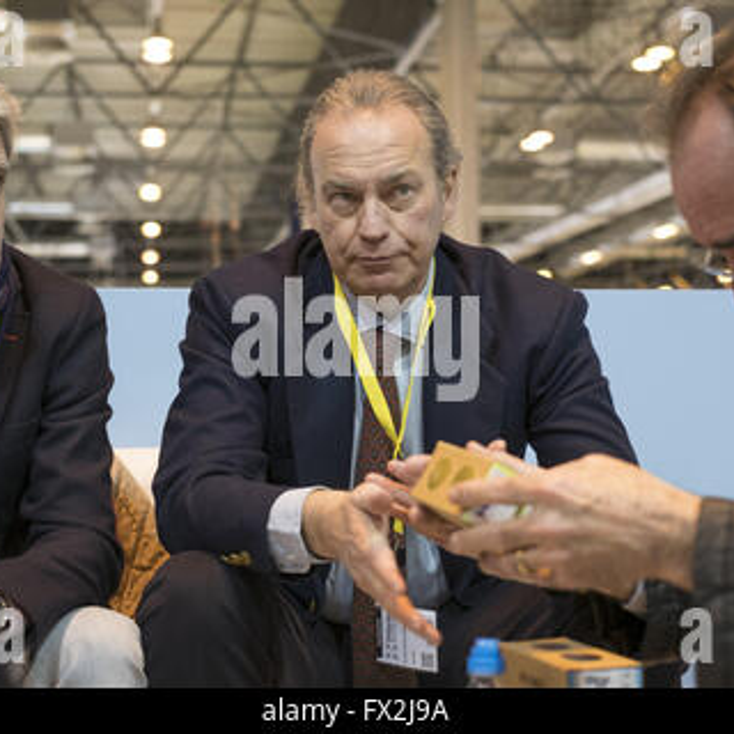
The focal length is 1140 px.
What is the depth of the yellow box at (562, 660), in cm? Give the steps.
Edge pixels: (503, 663), (641, 663)
Actual size: about 16.0 cm
Size in pixels = 641 - 503 = 138 px
Distance from the camera = focal length * actual size / size in pixels = 1140 * 16.0 / 138 = 132.2 cm
